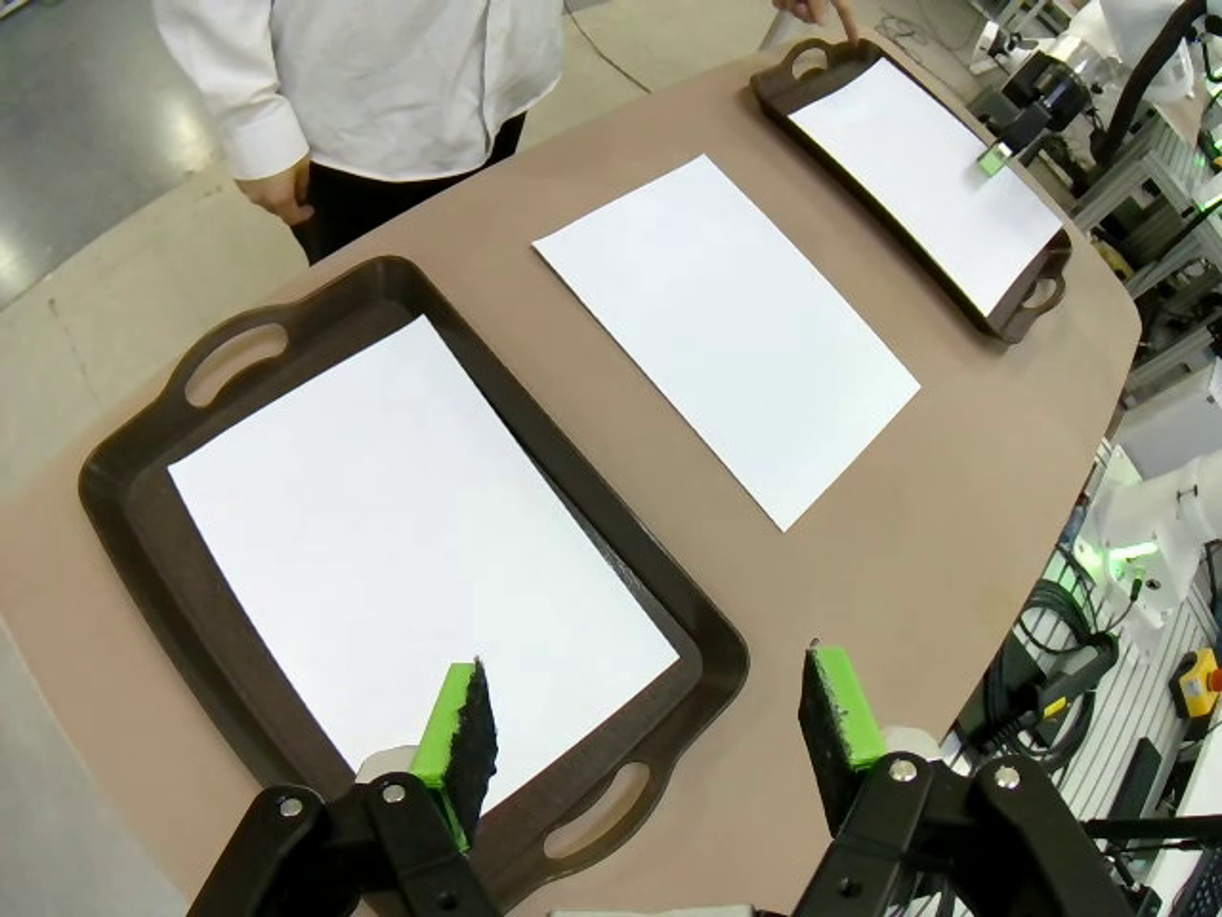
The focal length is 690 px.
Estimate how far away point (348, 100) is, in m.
0.550
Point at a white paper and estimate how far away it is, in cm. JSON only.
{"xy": [745, 335], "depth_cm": 54.9}
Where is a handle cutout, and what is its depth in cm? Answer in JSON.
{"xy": [569, 839], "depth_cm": 38.7}
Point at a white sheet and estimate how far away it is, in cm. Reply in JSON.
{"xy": [982, 224], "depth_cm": 68.9}
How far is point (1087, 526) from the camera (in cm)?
76.1
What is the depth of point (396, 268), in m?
0.464
